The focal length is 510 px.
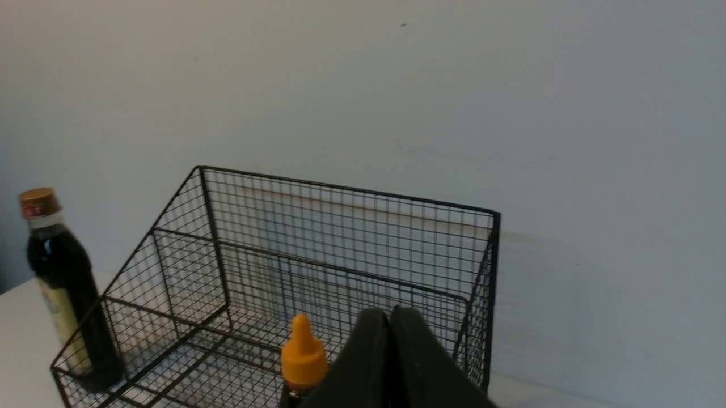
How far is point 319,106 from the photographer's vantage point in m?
0.583

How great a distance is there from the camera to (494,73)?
1.572ft

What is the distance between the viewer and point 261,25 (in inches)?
22.59

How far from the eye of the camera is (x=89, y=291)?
0.589 metres

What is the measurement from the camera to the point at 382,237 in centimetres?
60.8

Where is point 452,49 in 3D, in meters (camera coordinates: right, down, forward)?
(0.075, -0.155, 0.488)

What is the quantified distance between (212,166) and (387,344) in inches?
23.78

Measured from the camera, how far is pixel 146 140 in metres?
0.726

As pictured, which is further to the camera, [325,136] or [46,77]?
[46,77]

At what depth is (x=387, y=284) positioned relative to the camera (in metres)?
0.626

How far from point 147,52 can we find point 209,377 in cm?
41.5

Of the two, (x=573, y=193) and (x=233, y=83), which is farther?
(x=233, y=83)

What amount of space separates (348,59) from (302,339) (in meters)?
0.306

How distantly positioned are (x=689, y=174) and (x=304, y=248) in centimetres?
43.4

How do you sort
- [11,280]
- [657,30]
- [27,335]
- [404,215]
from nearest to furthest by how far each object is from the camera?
[657,30]
[404,215]
[27,335]
[11,280]

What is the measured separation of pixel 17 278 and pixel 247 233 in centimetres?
61.9

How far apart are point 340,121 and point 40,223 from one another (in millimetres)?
337

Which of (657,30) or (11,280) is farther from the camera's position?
(11,280)

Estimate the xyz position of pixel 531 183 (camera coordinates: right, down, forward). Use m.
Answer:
(0.154, -0.030, 0.505)

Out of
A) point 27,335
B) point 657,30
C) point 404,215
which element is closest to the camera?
point 657,30

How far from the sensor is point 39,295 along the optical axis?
0.790 m

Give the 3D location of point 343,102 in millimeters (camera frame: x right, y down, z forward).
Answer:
(-33, -122, 566)

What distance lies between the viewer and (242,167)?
672 millimetres
